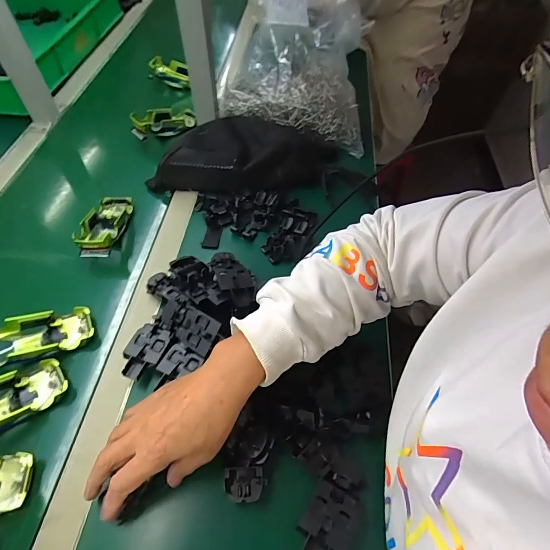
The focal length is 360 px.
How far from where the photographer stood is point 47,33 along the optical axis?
3.467ft

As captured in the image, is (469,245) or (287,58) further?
(287,58)

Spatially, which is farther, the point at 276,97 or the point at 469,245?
the point at 276,97

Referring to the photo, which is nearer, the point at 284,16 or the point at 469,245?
the point at 469,245

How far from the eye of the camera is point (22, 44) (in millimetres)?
631

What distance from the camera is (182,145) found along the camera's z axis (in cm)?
57.3

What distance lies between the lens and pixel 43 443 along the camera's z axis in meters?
0.382

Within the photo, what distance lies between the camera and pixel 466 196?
1.038ft

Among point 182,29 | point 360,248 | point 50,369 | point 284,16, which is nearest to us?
point 360,248

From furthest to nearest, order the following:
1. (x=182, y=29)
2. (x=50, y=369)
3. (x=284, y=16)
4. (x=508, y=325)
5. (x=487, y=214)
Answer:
(x=284, y=16)
(x=182, y=29)
(x=50, y=369)
(x=487, y=214)
(x=508, y=325)

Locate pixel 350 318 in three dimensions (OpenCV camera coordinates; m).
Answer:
(0.074, 0.044, 0.357)

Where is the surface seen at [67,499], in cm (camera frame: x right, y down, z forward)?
(-20.5, 22.3, 33.5)

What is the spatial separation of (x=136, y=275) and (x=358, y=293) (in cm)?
32.9

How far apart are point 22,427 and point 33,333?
114mm

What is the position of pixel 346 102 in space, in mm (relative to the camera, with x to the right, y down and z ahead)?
(122, -298, 644)

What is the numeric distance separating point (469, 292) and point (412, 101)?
0.941m

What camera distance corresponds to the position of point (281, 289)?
1.114ft

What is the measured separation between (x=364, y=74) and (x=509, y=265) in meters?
0.784

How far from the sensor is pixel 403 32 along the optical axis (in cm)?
84.0

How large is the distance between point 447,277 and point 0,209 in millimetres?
688

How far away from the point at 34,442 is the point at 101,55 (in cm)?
106.9

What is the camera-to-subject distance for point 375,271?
0.344 meters

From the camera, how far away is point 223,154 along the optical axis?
1.922ft
